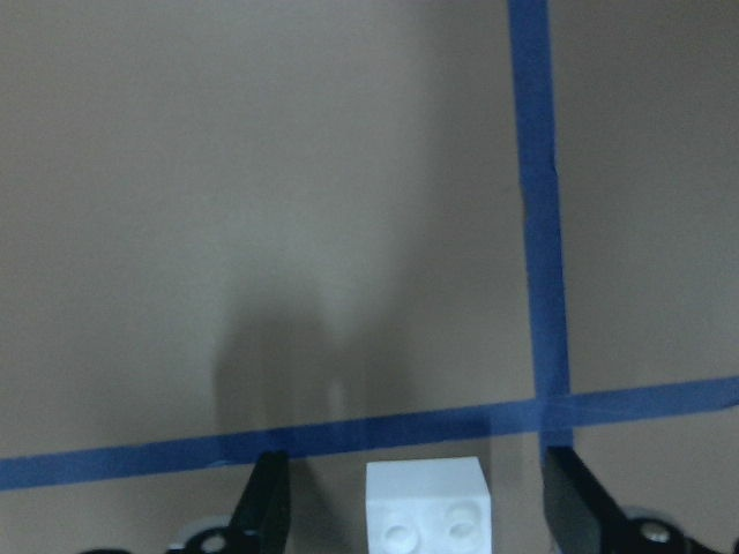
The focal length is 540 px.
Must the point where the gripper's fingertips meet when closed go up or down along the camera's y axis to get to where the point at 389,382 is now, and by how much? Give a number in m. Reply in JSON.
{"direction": "up", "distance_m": 0.028}

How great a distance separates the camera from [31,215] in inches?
5.75

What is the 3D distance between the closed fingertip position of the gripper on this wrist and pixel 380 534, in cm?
2.4

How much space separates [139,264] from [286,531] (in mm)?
84

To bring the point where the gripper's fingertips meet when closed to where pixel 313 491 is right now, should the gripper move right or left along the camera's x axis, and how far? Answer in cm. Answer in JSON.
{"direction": "left", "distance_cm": 3.0}

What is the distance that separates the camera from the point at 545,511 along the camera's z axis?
15.1cm

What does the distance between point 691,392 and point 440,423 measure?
73 millimetres

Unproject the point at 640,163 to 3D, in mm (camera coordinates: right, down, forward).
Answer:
(72, -31, 145)

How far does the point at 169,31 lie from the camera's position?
0.138 m

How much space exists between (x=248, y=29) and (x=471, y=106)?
0.061 meters

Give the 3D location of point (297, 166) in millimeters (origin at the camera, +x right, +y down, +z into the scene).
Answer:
(-20, -30, 145)

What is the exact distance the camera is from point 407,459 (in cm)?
15.8

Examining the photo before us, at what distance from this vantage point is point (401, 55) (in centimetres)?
14.0

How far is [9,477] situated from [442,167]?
0.511 ft

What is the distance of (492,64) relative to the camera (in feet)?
0.460

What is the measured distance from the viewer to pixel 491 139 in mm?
143

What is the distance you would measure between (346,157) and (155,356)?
0.257 ft

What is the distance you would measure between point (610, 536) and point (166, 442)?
0.391 feet

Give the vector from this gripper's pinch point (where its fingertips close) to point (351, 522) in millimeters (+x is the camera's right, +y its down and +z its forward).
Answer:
(-19, 16, 2)

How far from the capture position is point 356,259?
149mm

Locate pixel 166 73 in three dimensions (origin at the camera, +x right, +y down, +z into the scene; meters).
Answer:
(-0.054, -0.054, 0.140)

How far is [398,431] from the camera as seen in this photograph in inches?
6.18
